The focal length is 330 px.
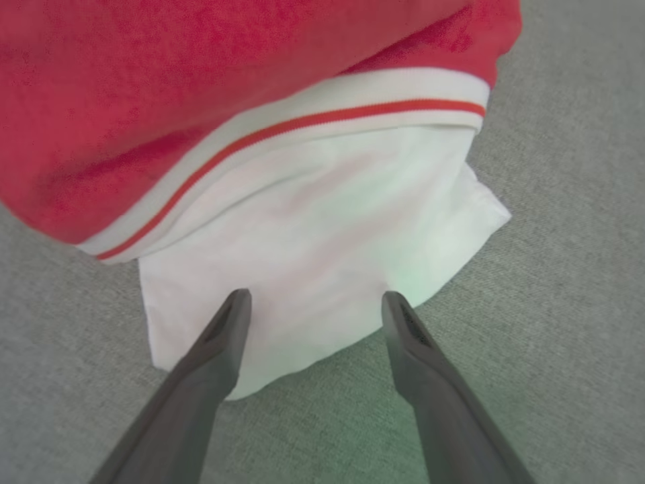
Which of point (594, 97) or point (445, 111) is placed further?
point (594, 97)

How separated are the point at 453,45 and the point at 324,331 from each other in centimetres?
10.2

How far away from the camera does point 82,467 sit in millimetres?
102

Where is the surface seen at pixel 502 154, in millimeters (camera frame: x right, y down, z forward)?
(79, -39, 147)

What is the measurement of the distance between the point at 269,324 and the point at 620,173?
17.7 centimetres

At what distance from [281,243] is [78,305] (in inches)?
2.93

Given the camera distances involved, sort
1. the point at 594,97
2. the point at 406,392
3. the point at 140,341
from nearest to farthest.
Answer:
the point at 406,392, the point at 140,341, the point at 594,97

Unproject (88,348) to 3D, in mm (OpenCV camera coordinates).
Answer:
(-80, 36, 108)

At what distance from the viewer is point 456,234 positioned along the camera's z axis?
11.9 centimetres

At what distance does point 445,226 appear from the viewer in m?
0.12

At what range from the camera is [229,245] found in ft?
0.36

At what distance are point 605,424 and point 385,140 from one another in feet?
0.45

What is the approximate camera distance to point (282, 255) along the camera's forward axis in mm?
111

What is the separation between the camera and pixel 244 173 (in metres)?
0.11

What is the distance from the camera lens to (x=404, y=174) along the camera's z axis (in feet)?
0.37

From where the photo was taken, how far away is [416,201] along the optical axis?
11.4 cm

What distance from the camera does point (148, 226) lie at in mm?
100

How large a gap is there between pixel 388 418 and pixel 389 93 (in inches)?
4.27

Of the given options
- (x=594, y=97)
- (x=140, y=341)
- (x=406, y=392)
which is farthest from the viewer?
(x=594, y=97)

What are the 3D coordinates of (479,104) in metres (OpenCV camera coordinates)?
(0.053, -0.047, 0.113)

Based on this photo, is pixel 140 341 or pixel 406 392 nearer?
pixel 406 392

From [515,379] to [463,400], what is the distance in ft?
0.24

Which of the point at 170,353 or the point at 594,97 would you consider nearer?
the point at 170,353
